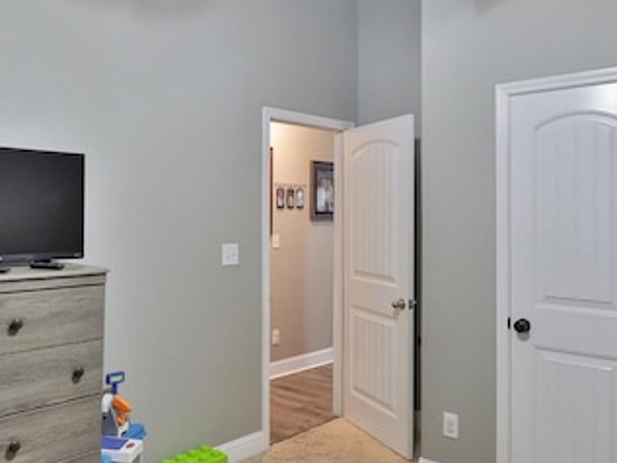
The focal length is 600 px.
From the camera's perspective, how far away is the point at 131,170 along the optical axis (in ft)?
9.59

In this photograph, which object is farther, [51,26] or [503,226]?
[503,226]

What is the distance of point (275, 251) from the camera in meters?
5.34

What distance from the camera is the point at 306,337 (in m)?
5.64

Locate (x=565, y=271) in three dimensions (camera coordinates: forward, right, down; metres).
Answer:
(2.88, 1.17, 0.18)

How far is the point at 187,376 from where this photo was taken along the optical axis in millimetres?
3215

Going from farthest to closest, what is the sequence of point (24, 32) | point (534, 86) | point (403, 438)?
point (403, 438) → point (534, 86) → point (24, 32)

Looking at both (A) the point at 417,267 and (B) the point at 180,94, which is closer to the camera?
(B) the point at 180,94

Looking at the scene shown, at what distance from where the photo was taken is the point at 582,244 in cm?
283

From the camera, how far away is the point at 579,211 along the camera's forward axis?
284 cm

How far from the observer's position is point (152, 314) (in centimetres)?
303

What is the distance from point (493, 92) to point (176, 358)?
83.8 inches

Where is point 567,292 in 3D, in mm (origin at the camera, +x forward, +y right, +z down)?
(2882, 1182, 280)

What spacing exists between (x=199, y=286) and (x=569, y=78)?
6.87ft

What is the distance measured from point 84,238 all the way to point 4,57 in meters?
0.85

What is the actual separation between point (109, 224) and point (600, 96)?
2.32 meters

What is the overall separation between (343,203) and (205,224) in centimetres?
123

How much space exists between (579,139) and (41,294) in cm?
239

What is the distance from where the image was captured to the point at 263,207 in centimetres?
363

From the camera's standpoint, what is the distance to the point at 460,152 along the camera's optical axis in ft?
10.5

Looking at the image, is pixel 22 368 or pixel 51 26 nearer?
pixel 22 368

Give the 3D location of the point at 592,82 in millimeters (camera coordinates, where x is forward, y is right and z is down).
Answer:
(2776, 1256, -665)

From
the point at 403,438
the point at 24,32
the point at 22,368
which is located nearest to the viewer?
the point at 22,368
